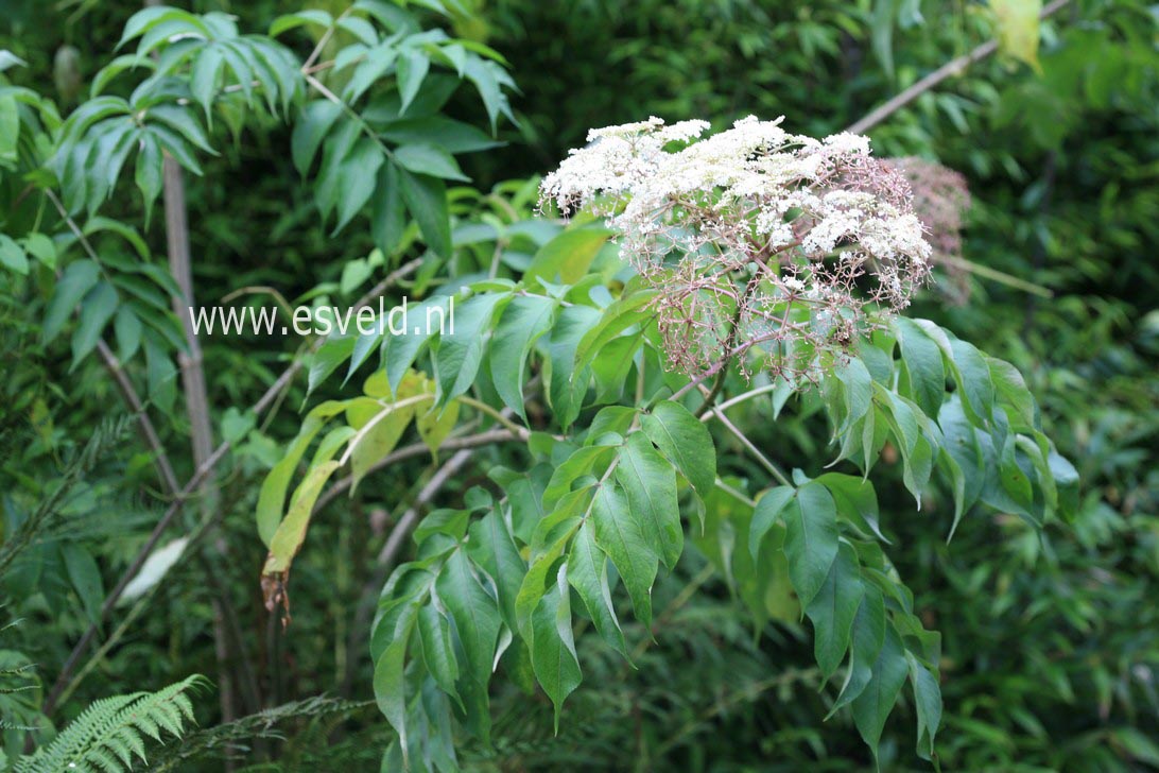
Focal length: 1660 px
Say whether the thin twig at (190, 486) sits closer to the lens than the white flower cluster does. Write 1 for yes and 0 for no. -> 0
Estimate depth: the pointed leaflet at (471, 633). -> 3.3ft.
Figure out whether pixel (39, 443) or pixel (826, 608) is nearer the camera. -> Pixel (826, 608).
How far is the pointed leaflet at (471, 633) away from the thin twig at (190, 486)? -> 1.4ft.
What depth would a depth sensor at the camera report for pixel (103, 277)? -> 4.2ft.
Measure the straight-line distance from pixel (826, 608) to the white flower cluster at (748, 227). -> 0.7ft.
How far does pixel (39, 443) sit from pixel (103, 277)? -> 0.4ft.
